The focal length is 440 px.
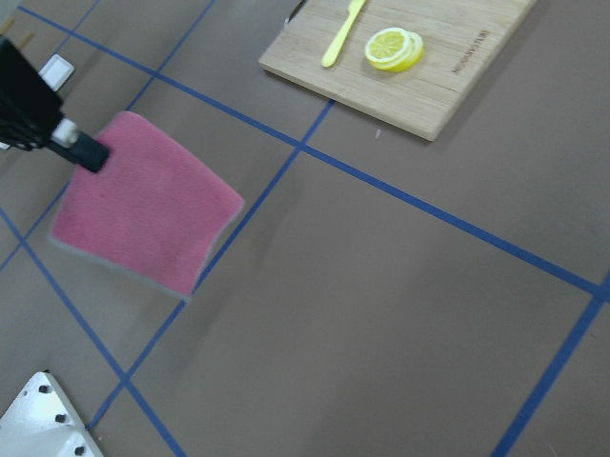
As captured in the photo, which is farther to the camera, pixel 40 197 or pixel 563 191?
pixel 40 197

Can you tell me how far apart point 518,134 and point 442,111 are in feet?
0.29

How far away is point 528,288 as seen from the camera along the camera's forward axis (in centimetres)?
42.4

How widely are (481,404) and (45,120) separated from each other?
44.8 cm

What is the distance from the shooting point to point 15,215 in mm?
850

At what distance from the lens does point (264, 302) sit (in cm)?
54.1

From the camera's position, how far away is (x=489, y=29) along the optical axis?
21.42 inches

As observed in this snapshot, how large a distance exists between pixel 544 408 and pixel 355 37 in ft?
1.70

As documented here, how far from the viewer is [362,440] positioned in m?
0.43

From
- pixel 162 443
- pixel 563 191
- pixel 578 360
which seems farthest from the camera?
pixel 162 443

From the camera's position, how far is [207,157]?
2.259 feet

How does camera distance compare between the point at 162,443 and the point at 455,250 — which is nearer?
the point at 455,250

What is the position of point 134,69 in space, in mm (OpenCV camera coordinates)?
(-341, -314, 878)

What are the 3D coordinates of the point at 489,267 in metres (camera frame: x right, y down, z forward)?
(0.186, 0.041, 0.447)

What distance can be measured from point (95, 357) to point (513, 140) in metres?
0.61

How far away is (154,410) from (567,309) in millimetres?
474

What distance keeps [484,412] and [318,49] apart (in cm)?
52.5

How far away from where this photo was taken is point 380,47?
58.2 cm

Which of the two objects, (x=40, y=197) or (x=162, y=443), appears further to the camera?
(x=40, y=197)

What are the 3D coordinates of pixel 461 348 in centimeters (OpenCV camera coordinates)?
(15.1, 11.8, 42.7)

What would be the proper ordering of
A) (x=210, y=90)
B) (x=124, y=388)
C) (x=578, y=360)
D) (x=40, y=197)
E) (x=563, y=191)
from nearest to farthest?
(x=578, y=360) → (x=563, y=191) → (x=124, y=388) → (x=210, y=90) → (x=40, y=197)

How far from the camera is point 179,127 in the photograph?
74.7cm

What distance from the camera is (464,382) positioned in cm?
41.5
